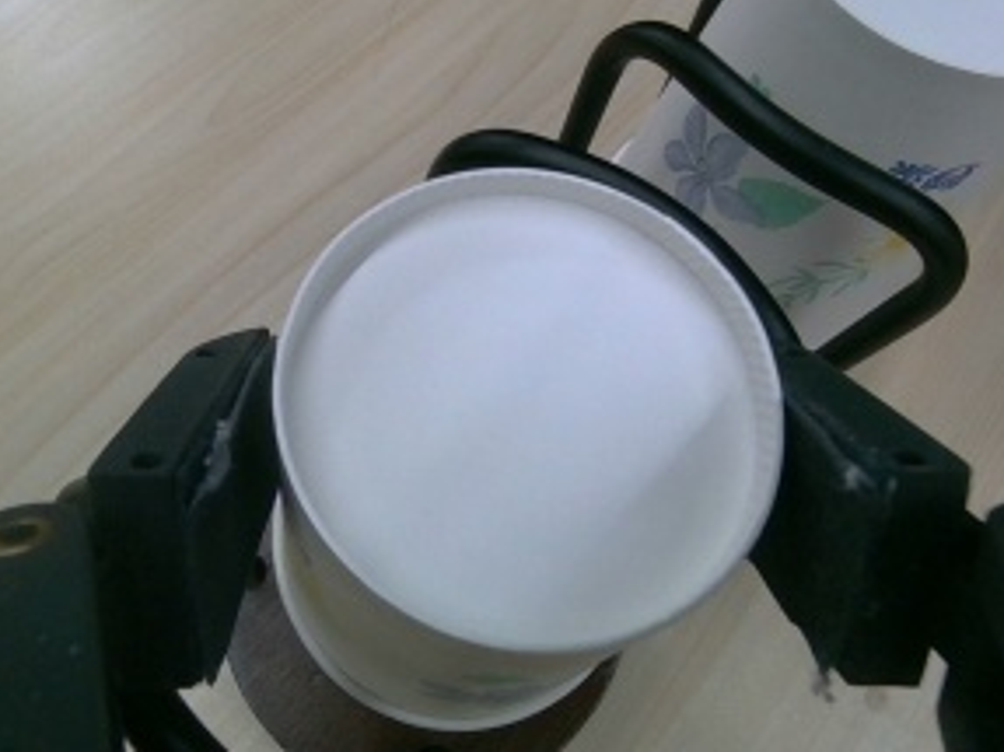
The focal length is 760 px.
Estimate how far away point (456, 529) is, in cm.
7.7
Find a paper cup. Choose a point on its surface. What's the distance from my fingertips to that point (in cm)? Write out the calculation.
Where the fingertips would meet: pixel (485, 382), depth: about 11.4 cm
Paper cup: pixel (529, 386), depth: about 8.4 cm
Forward = object depth - fingertip depth = 8.4 - 11.4 = -3.0 cm
Right of the fingertips: about 0.2 cm
Down from the fingertips: about -0.2 cm
Distance = sqrt(forward^2 + right^2 + down^2) = sqrt((-3.0)^2 + 0.2^2 + (-0.2)^2) = 3.0 cm
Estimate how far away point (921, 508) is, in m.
0.067
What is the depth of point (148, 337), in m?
0.233
